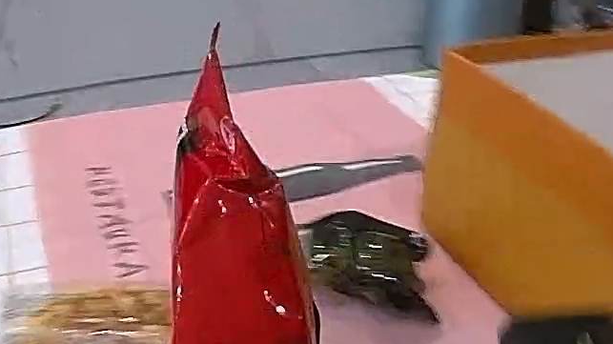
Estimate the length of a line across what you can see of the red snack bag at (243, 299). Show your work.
True span ≈ 2.3 cm
Edges: (172, 298), (313, 301)
Span in the image = √((313 - 172)² + (301 - 298)²) = 141 px
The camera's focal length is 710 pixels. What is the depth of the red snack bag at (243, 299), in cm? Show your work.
Distance from the camera = focal length · true span / span in the image = 710 · 2.3 / 141 = 11.6 cm
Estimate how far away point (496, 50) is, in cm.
38.3
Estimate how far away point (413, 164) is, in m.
0.486
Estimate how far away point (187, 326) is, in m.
0.109
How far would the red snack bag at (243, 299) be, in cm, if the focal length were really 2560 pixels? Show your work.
Distance from the camera = focal length · true span / span in the image = 2560 · 2.3 / 141 = 41.8 cm
